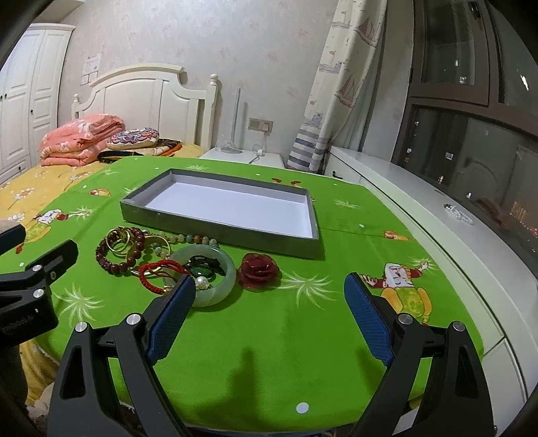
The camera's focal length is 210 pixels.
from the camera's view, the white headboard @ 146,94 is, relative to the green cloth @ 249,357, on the left.
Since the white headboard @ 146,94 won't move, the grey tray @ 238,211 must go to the left in the image to meet it.
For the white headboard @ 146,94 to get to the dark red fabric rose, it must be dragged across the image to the right.
